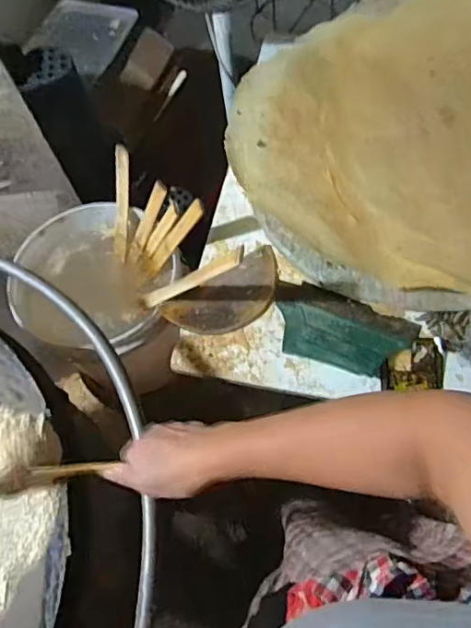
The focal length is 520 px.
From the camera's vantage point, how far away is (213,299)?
83.8 cm

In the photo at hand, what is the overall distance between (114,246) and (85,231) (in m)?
0.059

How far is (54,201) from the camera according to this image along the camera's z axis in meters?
1.030

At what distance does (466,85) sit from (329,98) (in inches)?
10.36

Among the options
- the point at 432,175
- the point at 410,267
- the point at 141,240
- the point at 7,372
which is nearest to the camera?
the point at 7,372

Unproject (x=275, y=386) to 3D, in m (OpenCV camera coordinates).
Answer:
(0.063, 0.102, 0.782)

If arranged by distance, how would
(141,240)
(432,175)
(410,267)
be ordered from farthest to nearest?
(141,240) → (432,175) → (410,267)

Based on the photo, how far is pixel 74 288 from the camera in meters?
0.985

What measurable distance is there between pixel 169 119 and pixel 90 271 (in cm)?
61.6

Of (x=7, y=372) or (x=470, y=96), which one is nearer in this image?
(x=7, y=372)

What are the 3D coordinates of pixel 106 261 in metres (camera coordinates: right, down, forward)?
(-0.237, -0.105, 0.974)

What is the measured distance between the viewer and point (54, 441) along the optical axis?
584 mm

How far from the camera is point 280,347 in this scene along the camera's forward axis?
805 millimetres

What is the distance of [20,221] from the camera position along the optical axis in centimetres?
103.4

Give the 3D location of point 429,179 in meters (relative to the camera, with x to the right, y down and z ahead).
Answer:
(0.340, -0.241, 0.864)

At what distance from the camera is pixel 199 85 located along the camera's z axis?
1418mm

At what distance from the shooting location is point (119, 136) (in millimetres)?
1171

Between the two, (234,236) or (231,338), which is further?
(234,236)

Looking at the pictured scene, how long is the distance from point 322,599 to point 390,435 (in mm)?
144

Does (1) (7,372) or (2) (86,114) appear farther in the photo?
(2) (86,114)

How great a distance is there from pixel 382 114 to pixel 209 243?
0.408 metres

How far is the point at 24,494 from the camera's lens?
58.1 centimetres

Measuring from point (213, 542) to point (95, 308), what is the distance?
0.641 metres
